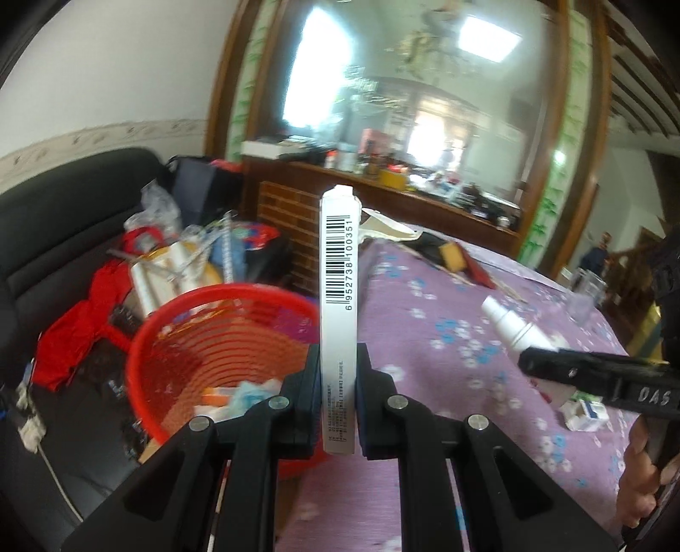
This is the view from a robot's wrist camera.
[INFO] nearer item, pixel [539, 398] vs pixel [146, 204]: pixel [539, 398]
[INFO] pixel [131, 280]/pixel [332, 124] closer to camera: pixel [131, 280]
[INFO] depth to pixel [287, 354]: 0.287 metres
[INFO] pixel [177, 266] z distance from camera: 0.663 metres
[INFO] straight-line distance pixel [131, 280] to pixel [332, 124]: 1.015 metres
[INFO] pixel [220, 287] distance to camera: 0.263 metres
